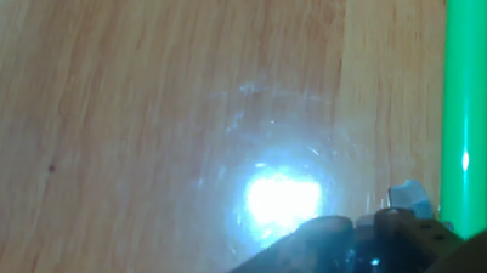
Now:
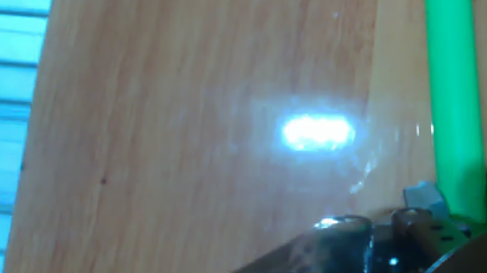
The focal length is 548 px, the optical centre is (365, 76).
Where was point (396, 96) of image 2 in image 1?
[370, 65]
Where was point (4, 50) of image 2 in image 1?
out of view
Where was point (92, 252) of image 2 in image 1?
[36, 247]
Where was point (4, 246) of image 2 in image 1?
out of view
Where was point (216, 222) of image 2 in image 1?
[178, 207]
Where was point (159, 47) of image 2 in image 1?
[116, 24]
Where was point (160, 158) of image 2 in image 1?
[116, 140]
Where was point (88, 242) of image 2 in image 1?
[31, 235]
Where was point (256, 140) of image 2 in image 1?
[222, 116]
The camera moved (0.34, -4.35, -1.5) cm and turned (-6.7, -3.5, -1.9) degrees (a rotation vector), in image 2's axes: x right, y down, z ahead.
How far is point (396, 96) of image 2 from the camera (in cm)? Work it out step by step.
In image 1: (370, 65)
Lens distortion: small
With the camera's turn undone = (370, 65) rotated by (6.7, 3.5, 1.9) degrees = (405, 1)
Parallax in y = 1 - 96 = -95 px
Pixels from centre = 1 - 76 = -75 px
Depth = (focal length * move down - pixels from centre * move ahead) / parallax = (548 * (-4.35) - (-75) * (-1.5)) / (-95) = (-2383.8 - 112.5) / (-95) = -2496.3 / (-95) = 26.3 cm
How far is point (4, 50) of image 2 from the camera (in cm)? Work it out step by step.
In image 1: out of view, so can't triangulate
Depth by eye ≈ 27.7 cm
